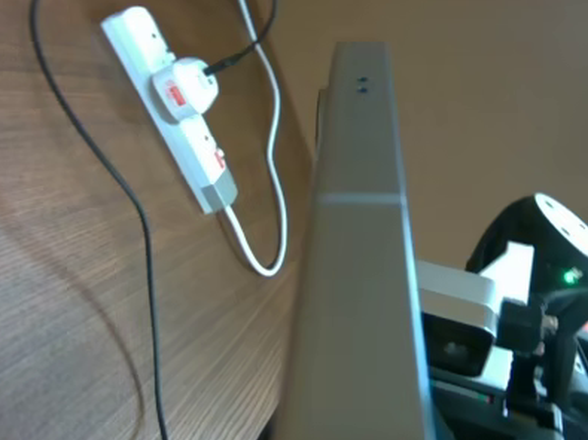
- What depth would a depth sensor at the camera report for the spot at x=134, y=159 (cm)? Round it.
- The depth of the spot at x=134, y=159 is 43 cm.
- How much extra depth does the spot at x=43, y=358 have over the spot at x=359, y=150 (cm)? Round it.
- In this image, the spot at x=43, y=358 is behind the spot at x=359, y=150 by roughly 19 cm.
- Is the spot at x=523, y=79 nearer the camera than the spot at x=109, y=58 is? True or false?
- false
- How far off is the spot at x=380, y=390 from whoever took this picture (cm)? Round it.
- The depth at the spot at x=380, y=390 is 7 cm.
- How far does the spot at x=515, y=124 lie from the point of view of this shot (cm)? Round it.
- From the lens, the spot at x=515, y=124 is about 81 cm away.
- For the log: distance between the spot at x=380, y=390 and the spot at x=359, y=150 (cm)? Round it.
- The 3D distance between the spot at x=380, y=390 and the spot at x=359, y=150 comes to 6 cm.
